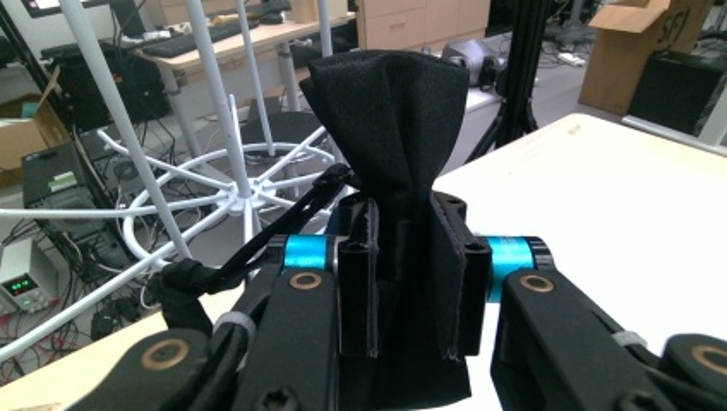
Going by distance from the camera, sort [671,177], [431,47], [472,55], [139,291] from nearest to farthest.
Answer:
[671,177] → [139,291] → [472,55] → [431,47]

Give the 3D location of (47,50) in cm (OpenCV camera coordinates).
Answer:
(-167.6, -82.1, 195.5)

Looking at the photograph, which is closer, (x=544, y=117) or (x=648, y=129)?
(x=648, y=129)

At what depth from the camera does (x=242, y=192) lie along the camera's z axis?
0.564 ft

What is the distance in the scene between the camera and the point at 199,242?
1495mm

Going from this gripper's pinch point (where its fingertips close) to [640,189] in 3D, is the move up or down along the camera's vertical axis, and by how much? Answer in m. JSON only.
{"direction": "up", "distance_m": 0.029}

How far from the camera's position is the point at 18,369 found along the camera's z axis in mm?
1059

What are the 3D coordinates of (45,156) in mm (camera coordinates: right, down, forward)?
(-1114, -171, 1290)

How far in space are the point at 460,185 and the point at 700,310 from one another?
294 mm

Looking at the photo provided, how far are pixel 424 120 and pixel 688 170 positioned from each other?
60.5 cm

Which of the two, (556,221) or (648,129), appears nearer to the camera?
(556,221)

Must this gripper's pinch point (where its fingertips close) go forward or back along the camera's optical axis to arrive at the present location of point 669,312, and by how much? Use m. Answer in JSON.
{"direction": "forward", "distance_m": 0.225}

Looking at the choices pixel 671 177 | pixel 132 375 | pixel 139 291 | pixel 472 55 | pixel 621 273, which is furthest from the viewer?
pixel 472 55

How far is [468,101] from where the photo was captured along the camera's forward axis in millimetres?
2243

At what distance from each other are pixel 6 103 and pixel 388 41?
7.654 feet

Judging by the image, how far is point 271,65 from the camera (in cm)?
180.8

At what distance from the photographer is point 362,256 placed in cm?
7.8

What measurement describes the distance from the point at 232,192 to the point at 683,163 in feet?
2.162

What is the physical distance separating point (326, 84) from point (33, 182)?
4.874 feet

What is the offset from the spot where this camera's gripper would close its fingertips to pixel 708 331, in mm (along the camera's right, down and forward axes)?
(290, 102, 208)

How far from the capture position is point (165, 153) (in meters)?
1.956

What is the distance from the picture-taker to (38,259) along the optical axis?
1.231 metres

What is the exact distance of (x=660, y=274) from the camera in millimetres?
373

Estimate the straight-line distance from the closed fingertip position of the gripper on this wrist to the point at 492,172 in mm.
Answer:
494

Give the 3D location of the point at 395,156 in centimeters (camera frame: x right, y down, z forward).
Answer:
(0.8, -1.2, 9.3)

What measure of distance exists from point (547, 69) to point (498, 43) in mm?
644
